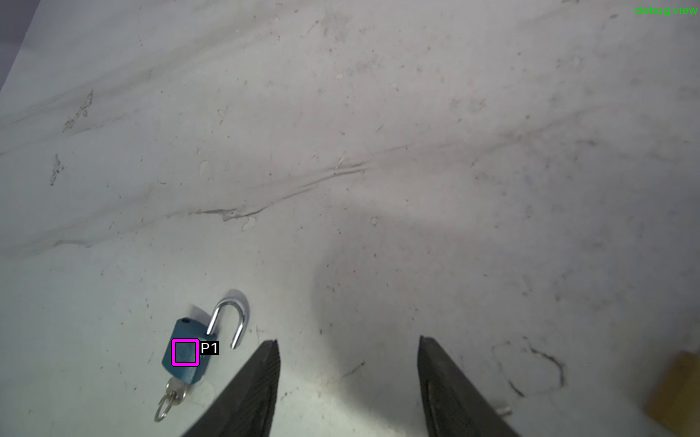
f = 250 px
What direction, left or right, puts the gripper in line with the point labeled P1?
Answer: left
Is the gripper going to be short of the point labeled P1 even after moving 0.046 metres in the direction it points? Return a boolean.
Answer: false
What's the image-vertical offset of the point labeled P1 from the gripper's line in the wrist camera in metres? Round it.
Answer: down by 0.04 metres
